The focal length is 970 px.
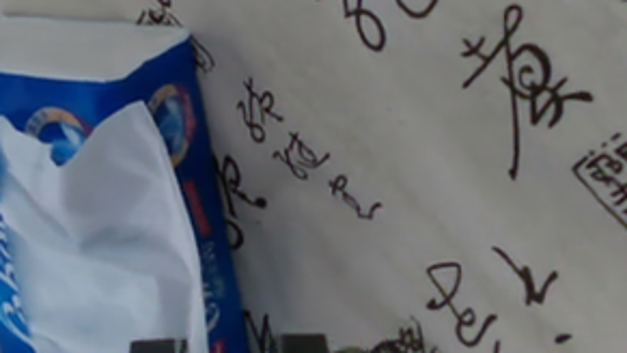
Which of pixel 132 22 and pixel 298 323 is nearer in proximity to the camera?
pixel 132 22

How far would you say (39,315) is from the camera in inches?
13.05

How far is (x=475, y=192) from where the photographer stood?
11.26 inches

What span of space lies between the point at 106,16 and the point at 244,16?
6.0 centimetres

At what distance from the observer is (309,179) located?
0.313 meters

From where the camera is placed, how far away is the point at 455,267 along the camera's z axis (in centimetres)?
30.1

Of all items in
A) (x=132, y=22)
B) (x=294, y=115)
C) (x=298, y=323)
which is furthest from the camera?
(x=298, y=323)

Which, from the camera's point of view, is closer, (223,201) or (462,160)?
(462,160)

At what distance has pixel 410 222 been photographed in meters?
0.302

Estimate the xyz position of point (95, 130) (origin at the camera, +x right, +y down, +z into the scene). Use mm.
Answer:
(-63, -13, 277)

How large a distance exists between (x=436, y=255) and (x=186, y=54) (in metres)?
0.101

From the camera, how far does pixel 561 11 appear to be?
0.820 ft

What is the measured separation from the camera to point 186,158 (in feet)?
1.039

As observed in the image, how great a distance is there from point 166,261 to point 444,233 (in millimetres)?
84

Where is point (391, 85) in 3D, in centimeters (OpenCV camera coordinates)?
(2.2, -2.7, 28.4)

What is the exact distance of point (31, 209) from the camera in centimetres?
31.0

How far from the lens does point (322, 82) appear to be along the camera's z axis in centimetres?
29.5

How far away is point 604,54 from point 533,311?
0.083 meters

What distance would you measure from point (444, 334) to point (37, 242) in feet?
0.438

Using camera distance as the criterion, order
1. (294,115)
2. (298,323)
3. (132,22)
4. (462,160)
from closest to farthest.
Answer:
(462,160), (294,115), (132,22), (298,323)

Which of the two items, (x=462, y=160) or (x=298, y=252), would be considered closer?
(x=462, y=160)

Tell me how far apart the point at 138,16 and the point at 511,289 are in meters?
0.148

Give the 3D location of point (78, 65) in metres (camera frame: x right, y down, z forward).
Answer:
(-0.073, -0.034, 0.298)
